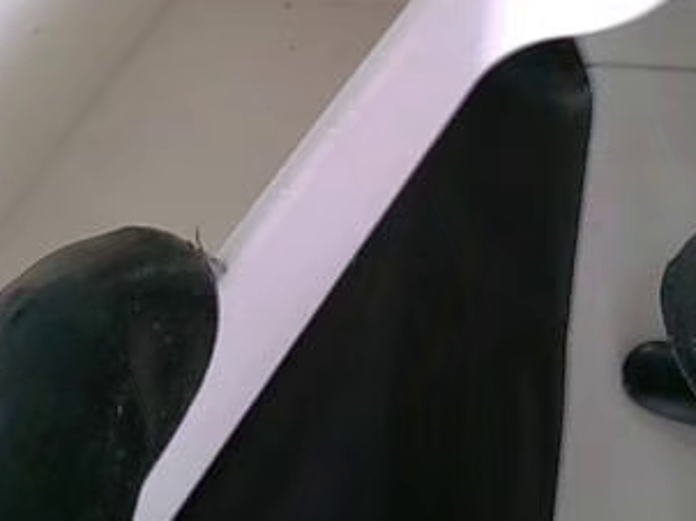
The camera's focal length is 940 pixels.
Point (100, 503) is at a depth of 7.3 centimetres.
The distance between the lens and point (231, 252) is 11.7 centimetres.
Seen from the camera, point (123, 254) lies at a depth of 8.7 centimetres.
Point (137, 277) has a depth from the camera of 8.4 centimetres.
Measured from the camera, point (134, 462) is 8.1 centimetres away.
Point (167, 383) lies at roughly 9.2 centimetres from the camera.
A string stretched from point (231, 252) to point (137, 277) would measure 3.3 centimetres.
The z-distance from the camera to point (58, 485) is 6.6 centimetres.
